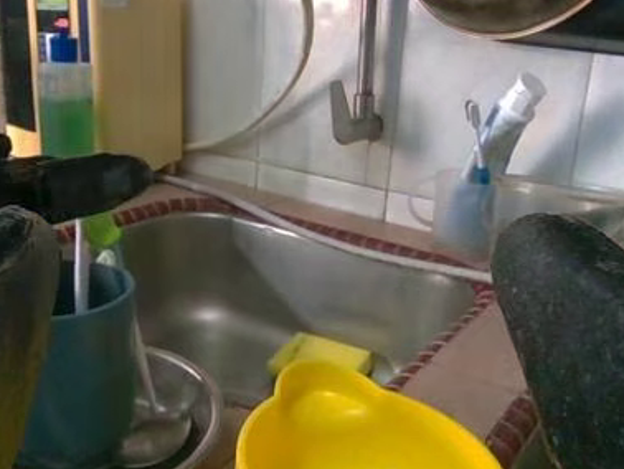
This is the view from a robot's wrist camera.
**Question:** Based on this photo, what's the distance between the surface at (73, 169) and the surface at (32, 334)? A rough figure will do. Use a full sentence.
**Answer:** Measured point to point, the surface at (73, 169) and the surface at (32, 334) are 9 inches apart.

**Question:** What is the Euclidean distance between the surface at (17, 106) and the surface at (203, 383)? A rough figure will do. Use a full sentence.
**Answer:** The straight-line distance between the surface at (17, 106) and the surface at (203, 383) is 26 inches.

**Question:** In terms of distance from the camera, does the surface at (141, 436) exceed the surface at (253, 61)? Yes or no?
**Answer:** No.

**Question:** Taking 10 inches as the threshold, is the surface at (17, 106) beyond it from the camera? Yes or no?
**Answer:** Yes.

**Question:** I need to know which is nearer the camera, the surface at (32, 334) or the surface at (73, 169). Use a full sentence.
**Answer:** Looking at the surface at (32, 334) and the surface at (73, 169), what sits nearer the lens is the surface at (32, 334).

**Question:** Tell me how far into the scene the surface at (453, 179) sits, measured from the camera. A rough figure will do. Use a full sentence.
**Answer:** Relative to the camera, the surface at (453, 179) sits at a depth of 27 inches.

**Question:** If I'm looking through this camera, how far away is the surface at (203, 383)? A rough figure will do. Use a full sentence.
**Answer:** The estimated depth of the surface at (203, 383) from the camera is 15 inches.

